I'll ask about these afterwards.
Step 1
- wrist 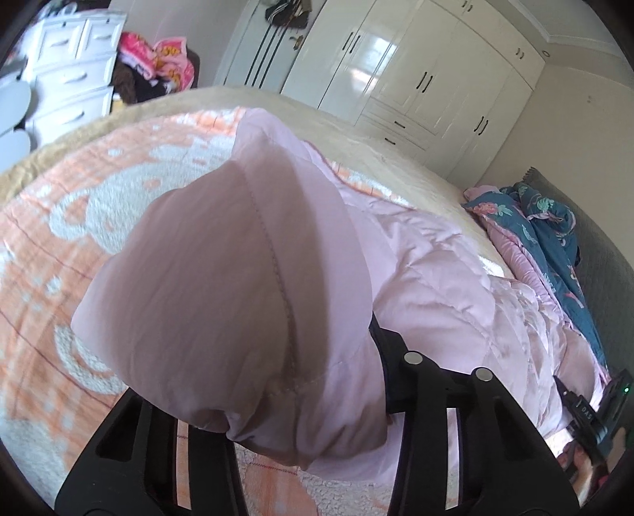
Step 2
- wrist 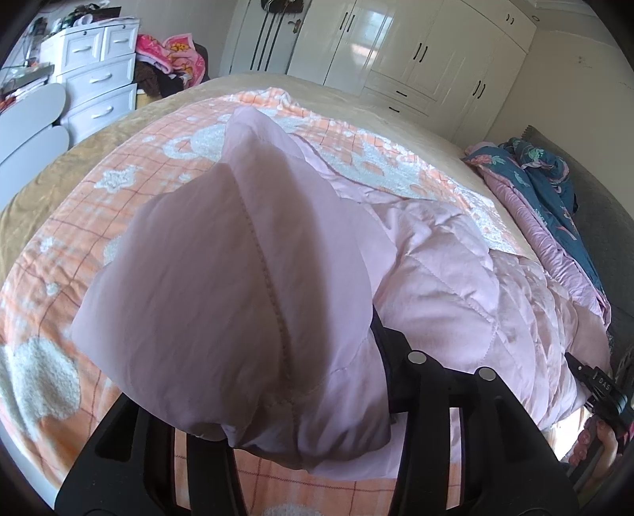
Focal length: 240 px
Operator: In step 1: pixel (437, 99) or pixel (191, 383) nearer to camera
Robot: pixel (191, 383)
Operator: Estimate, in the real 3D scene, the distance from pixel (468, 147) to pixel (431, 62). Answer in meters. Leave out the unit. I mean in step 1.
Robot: 1.02
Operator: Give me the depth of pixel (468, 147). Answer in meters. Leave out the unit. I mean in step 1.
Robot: 2.13
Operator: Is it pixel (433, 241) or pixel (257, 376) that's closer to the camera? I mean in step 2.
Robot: pixel (257, 376)
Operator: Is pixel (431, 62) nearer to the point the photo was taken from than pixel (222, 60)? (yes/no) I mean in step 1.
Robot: yes
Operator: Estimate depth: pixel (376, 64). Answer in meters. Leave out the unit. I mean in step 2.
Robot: 1.88
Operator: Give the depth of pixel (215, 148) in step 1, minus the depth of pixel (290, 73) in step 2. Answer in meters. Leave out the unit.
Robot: -1.66
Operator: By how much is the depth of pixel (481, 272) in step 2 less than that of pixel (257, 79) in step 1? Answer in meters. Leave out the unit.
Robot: 2.17
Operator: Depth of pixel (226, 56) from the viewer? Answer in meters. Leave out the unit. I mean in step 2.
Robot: 2.24
